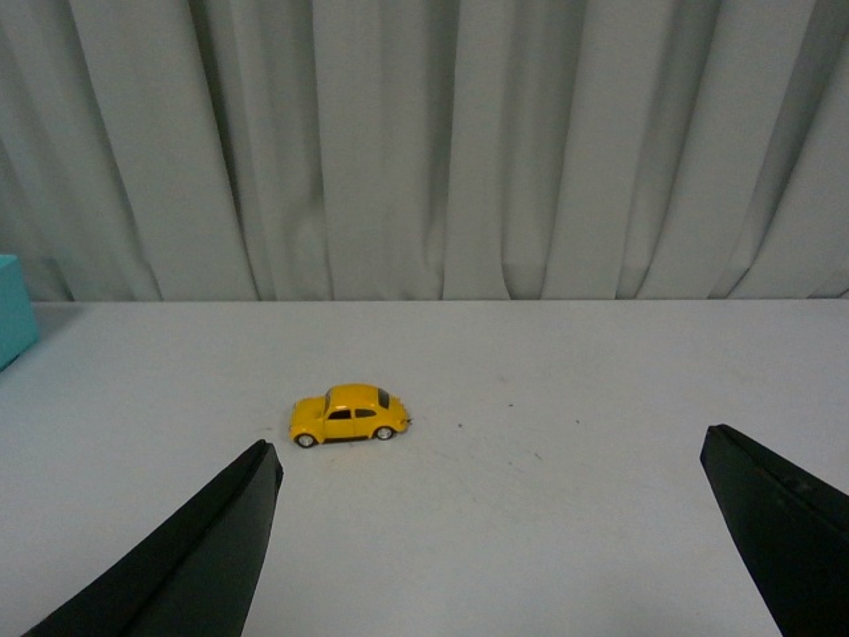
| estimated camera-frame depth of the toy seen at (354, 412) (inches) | 17.4 |
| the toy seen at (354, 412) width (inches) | 1.8 |
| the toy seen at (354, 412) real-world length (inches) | 3.9 |
